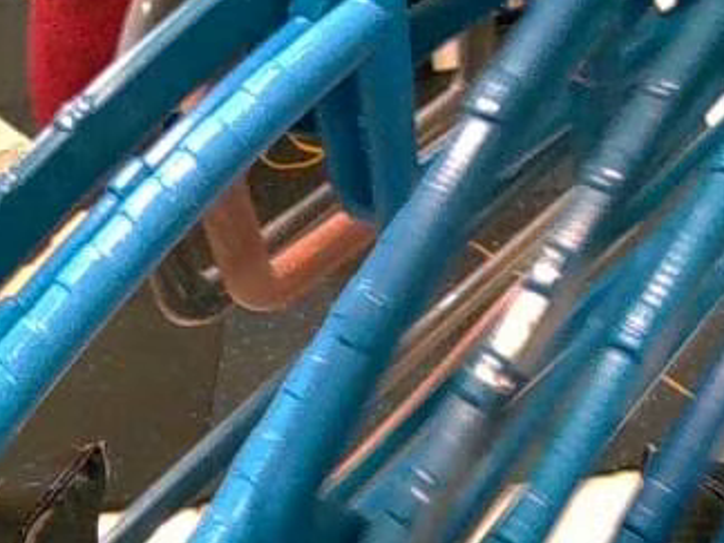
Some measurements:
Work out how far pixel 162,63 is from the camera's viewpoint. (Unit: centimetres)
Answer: Roughly 12.8 cm.
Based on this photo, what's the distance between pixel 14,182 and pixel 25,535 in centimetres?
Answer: Roughly 5.6 cm.
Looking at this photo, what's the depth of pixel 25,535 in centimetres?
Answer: Roughly 8.1 cm.
